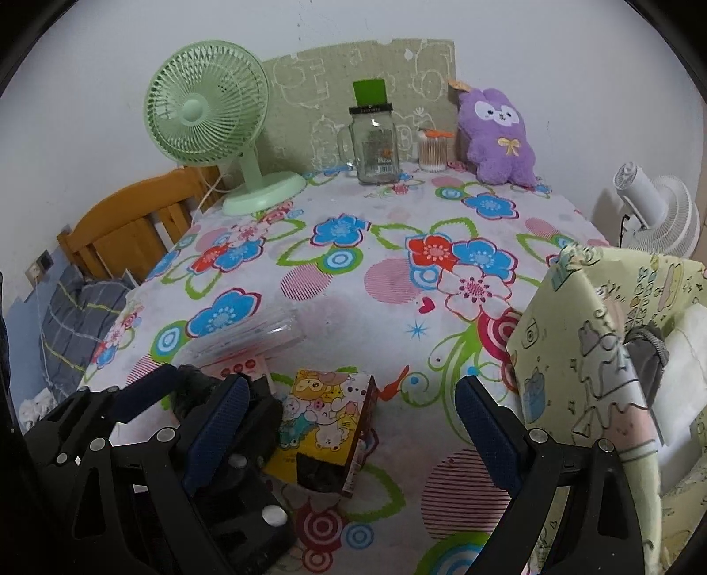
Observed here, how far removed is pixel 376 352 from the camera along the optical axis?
0.645 feet

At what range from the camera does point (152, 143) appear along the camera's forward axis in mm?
471

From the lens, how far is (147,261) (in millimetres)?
714

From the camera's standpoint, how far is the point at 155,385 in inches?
4.97

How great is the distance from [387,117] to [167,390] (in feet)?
1.460

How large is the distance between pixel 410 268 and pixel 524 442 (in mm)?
209

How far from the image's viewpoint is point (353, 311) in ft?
0.754

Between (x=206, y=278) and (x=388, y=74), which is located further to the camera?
(x=388, y=74)

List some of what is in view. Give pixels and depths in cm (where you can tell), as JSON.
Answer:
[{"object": "purple plush toy", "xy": [497, 137], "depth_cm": 35.1}, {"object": "clear plastic packet", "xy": [247, 331]}, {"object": "glass jar mug", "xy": [375, 151]}, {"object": "pale green fabric bin", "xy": [597, 354]}, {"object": "green desk fan", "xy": [208, 124], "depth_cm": 28.6}, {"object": "white fan", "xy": [658, 208]}]

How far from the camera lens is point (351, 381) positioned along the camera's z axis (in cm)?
15.2

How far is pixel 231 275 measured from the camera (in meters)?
0.302

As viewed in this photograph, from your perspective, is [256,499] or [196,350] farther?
[196,350]

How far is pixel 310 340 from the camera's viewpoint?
21.4cm

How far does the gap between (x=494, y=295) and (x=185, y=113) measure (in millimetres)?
446

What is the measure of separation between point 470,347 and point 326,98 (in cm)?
53.1

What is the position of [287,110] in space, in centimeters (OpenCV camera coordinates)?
(-13.3, -40.3, 45.5)

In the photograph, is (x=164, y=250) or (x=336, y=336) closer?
(x=336, y=336)

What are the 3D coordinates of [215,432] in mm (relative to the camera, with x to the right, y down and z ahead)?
(-46, 44, 77)
